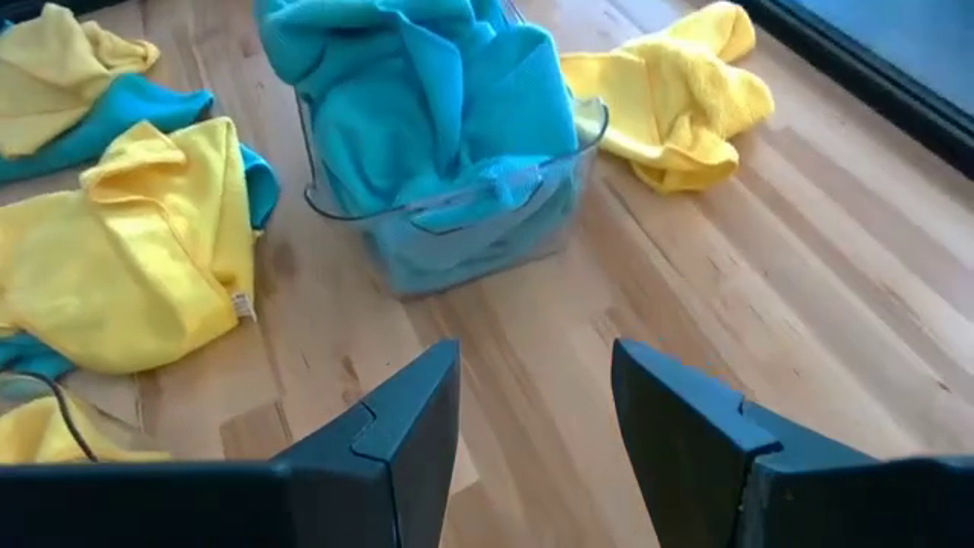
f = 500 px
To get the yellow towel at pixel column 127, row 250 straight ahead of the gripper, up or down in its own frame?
Down

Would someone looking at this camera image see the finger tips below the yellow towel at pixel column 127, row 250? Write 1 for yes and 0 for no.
1

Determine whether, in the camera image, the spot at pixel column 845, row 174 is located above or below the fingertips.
Above

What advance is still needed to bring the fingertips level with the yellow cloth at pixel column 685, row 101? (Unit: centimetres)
31.3 centimeters

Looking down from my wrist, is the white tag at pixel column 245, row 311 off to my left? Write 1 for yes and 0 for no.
1

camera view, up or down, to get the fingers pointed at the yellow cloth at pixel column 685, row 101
Up

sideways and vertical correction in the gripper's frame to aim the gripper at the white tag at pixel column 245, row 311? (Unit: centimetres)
17.9 centimeters left, then 8.4 centimeters down

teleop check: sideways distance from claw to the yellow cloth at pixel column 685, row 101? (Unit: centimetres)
13.9 centimeters right

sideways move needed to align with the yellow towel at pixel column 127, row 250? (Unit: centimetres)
25.5 centimeters left

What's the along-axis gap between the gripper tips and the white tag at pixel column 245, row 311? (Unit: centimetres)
20.8 centimeters

